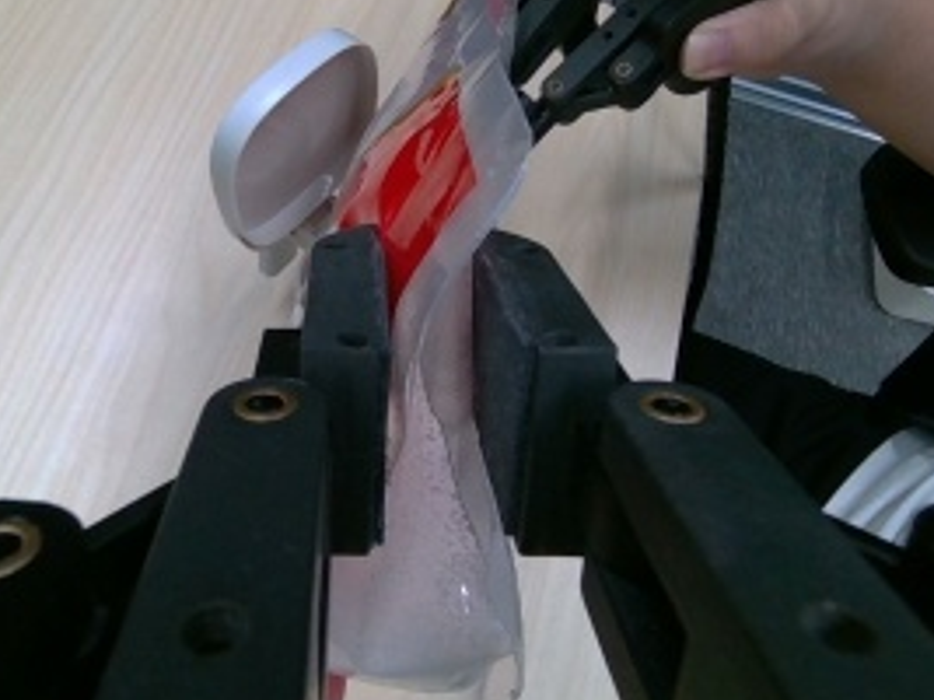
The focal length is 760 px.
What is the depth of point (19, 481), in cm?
35.6
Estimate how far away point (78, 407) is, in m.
0.372
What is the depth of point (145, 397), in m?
0.377
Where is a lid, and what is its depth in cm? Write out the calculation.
Location: (285, 148)
Edges: (227, 224), (369, 51)
Size in pixels = sqrt((369 - 227)^2 + (224 - 51)^2) = 224 px
True size ≈ 7.6 cm
Depth = focal length * true size / size in pixels = 760 * 7.6 / 224 = 25.8 cm
